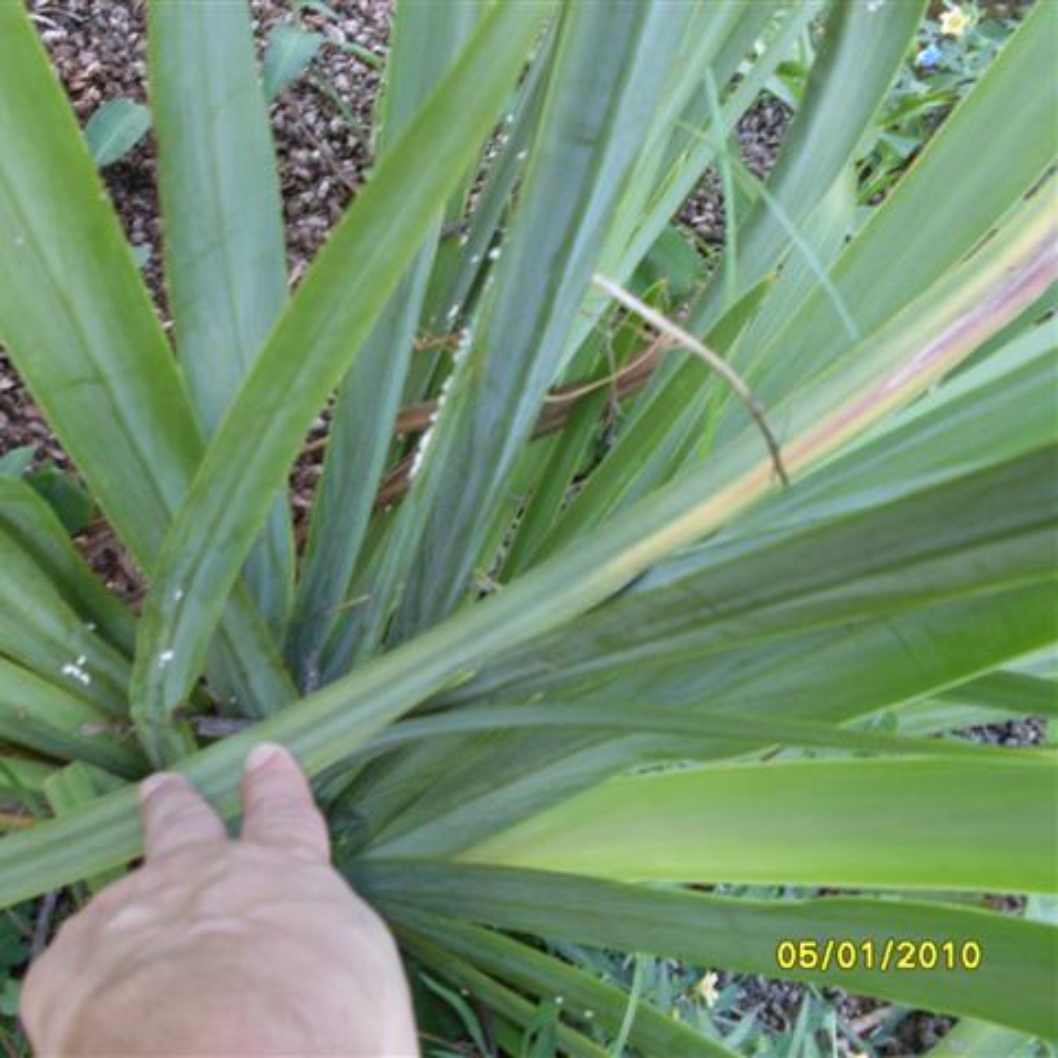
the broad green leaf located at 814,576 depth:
54.5 centimeters.
